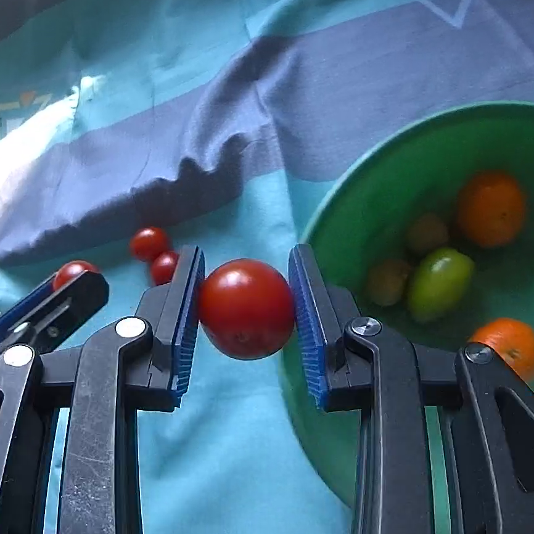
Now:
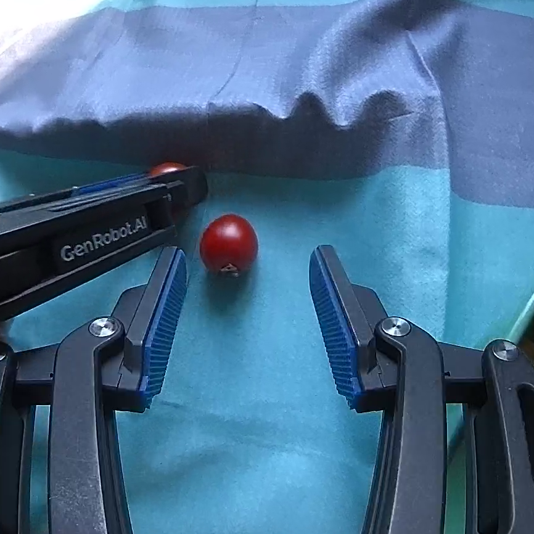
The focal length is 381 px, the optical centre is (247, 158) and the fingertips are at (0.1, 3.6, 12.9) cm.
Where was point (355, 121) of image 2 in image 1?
[218, 164]
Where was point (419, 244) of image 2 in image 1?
[272, 223]
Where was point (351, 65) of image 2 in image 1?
[213, 126]
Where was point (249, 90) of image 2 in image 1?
[156, 170]
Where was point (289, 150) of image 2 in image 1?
[187, 199]
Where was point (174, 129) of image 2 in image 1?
[117, 212]
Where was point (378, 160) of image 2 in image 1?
[242, 182]
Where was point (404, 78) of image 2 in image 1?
[250, 118]
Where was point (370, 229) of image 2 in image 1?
[246, 228]
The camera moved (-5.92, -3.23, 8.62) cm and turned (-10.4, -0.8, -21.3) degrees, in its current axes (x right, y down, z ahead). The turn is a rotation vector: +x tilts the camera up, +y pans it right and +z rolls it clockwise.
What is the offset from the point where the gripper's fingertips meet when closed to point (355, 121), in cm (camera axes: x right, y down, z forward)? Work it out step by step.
Same point in image 1: (218, 164)
Lens distortion: small
With the camera's turn undone = (218, 164) rotated by (10.4, 0.8, 21.3) degrees = (235, 86)
Parallax in x = 235 - 355 = -120 px
Pixels from centre = 235 - 247 = -12 px
Depth = (focal length * move right - pixels from centre * move ahead) / parallax = (381 * (-5.92) - (-12) * 8.62) / (-120) = (-2255.52 - (-103.44)) / (-120) = -2152.08 / (-120) = 17.9 cm
Right of the camera: about 5.3 cm
Down from the camera: about -1.8 cm
From the fingertips = (right, down, depth) - fingertips = (5.3, -1.8, 17.9) - (0.1, 3.6, 12.9) = (5.2, -5.4, 5.0) cm
Is that point where the fingertips would close? no
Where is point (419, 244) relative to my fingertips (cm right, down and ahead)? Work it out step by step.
Same point in image 1: (272, 223)
Lens distortion: too large to triangulate
Depth by eye: about 14.0 cm
Right of the camera: about 7.0 cm
Down from the camera: about 3.5 cm
From the fingertips = (right, down, depth) - fingertips = (7.0, 3.5, 14.0) - (0.1, 3.6, 12.9) = (6.9, -0.1, 1.1) cm
Is that point where the fingertips would close? no
